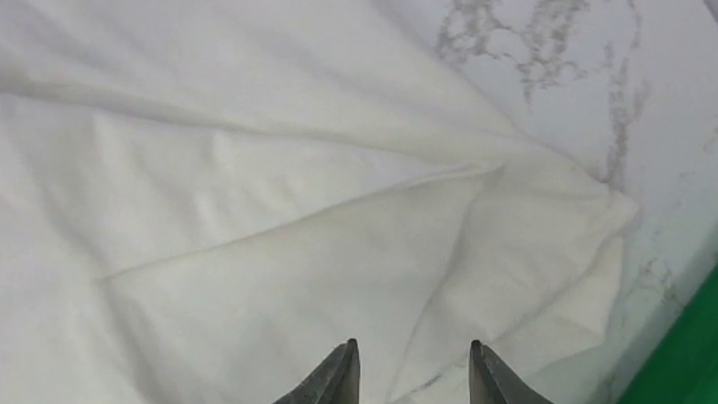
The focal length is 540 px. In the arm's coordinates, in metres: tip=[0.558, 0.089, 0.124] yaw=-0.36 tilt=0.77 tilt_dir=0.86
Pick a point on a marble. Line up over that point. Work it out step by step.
Marble: at (599, 47)
Going straight down, the gripper lands at: (342, 297)
Offset right in the image ~ 0.129 m
Offset up in the image ~ 0.117 m
Image right, in the arm's axes = (cos(yaw), sin(yaw)) = (cos(-0.36), sin(-0.36)) = (0.936, -0.352)
Image up, in the arm's axes = (-sin(yaw), cos(yaw)) = (0.352, 0.936)
Move = offset right * image right + offset up * image up = 0.129 * (0.936, -0.352) + 0.117 * (0.352, 0.936) = (0.162, 0.064) m
Goal = tip + move = (0.558, 0.089) + (0.162, 0.064) = (0.720, 0.153) m
Distance to move = sqrt(0.162**2 + 0.064**2) = 0.174 m
Lined up before moving (within 0.02 m)? 0.174 >= 0.02, so no
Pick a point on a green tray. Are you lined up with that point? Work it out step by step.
Green tray: at (689, 379)
Going straight down, the gripper lands at: (342, 297)
Offset right in the image ~ 0.167 m
Offset up in the image ~ -0.046 m
Image right, in the arm's axes = (cos(yaw), sin(yaw)) = (cos(-0.36), sin(-0.36)) = (0.936, -0.352)
Image up, in the arm's axes = (-sin(yaw), cos(yaw)) = (0.352, 0.936)
Move = offset right * image right + offset up * image up = 0.167 * (0.936, -0.352) + (-0.046) * (0.352, 0.936) = (0.140, -0.102) m
Goal = tip + move = (0.558, 0.089) + (0.140, -0.102) = (0.698, -0.013) m
Distance to move = sqrt(0.140**2 + (-0.102)**2) = 0.173 m
Lined up (within 0.02 m)? 0.173 >= 0.02, so no
